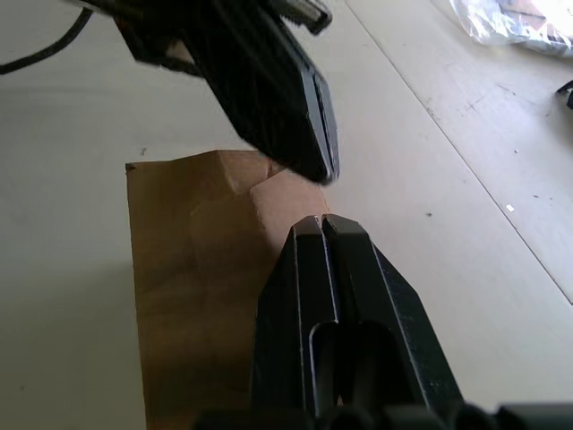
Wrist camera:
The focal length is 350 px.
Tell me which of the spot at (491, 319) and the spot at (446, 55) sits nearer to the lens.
the spot at (491, 319)

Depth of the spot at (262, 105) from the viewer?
4.0 in

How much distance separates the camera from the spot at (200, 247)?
4.0 in

